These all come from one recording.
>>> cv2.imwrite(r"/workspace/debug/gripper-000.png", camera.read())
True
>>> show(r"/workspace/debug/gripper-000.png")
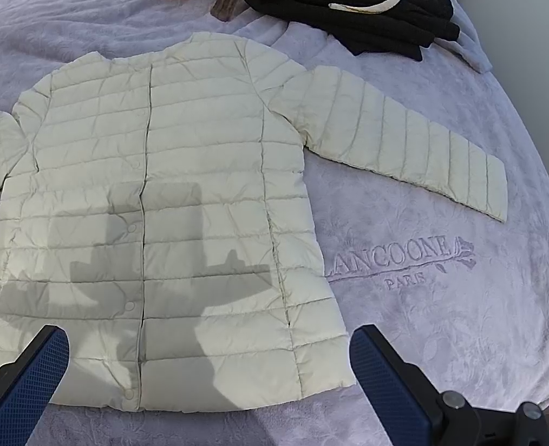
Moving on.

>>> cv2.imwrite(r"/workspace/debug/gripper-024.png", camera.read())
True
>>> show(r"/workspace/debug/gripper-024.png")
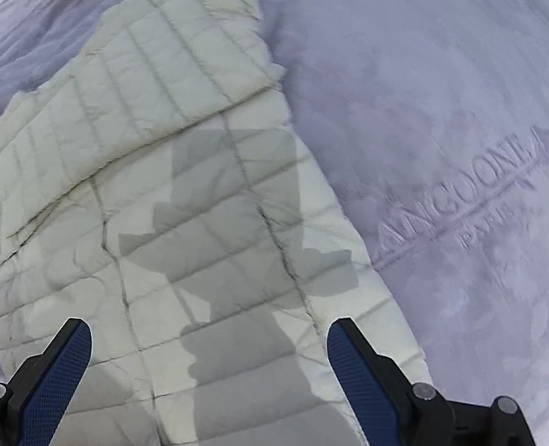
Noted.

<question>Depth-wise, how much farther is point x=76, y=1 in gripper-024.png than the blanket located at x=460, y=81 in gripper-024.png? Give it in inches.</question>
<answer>6.8 in</answer>
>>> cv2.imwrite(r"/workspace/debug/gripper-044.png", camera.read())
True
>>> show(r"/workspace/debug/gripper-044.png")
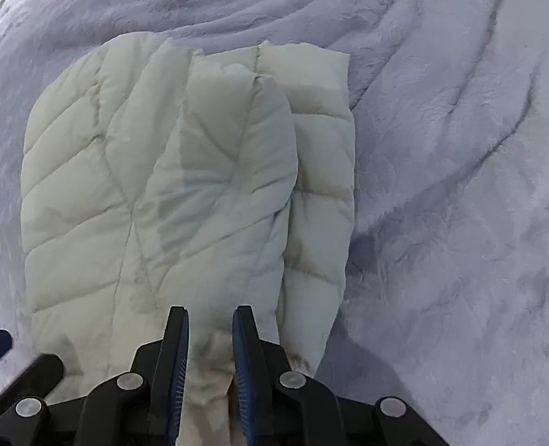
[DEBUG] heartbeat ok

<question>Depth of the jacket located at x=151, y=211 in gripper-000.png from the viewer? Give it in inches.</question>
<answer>13.0 in</answer>
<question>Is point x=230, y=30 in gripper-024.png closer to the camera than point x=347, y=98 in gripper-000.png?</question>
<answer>yes</answer>
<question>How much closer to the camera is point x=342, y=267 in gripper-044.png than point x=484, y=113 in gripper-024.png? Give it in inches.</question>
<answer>2.6 in</answer>
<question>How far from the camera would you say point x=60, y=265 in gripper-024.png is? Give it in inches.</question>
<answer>10.3 in</answer>
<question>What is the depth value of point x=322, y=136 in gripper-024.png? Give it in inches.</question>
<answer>10.0 in</answer>
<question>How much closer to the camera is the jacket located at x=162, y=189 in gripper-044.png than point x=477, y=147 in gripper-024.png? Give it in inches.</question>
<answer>3.1 in</answer>
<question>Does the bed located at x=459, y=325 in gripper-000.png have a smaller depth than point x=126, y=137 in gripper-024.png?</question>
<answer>no</answer>
